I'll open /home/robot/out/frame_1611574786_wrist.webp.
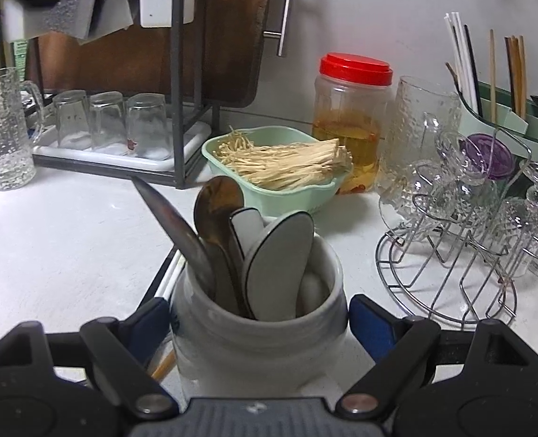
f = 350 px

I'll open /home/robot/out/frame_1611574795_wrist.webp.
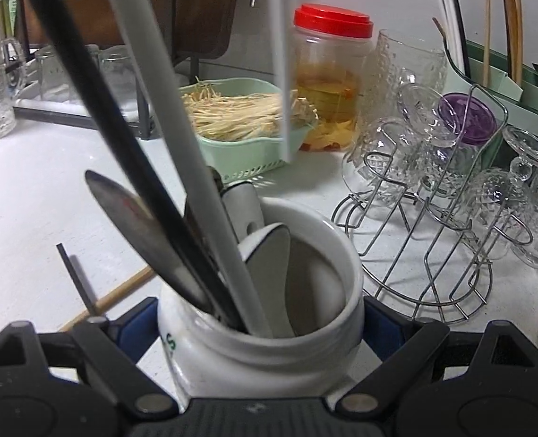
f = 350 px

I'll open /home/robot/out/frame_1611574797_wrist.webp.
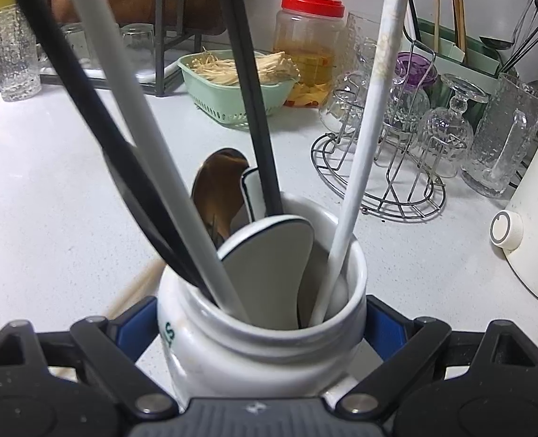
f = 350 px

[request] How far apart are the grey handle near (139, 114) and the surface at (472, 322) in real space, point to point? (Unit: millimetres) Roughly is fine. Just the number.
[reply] 304
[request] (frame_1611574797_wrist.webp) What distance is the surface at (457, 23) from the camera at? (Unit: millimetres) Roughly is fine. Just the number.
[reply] 377
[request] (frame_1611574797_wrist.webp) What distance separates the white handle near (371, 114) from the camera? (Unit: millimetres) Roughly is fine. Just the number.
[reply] 96
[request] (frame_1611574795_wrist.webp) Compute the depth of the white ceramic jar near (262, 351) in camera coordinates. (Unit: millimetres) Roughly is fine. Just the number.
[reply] 80
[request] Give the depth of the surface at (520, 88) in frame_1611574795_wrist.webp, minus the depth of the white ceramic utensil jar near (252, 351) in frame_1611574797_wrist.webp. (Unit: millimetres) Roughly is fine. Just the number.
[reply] 205
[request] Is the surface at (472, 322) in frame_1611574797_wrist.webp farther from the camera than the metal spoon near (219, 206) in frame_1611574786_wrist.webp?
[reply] Yes.
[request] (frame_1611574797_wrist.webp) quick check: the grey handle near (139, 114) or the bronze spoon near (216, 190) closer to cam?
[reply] grey handle
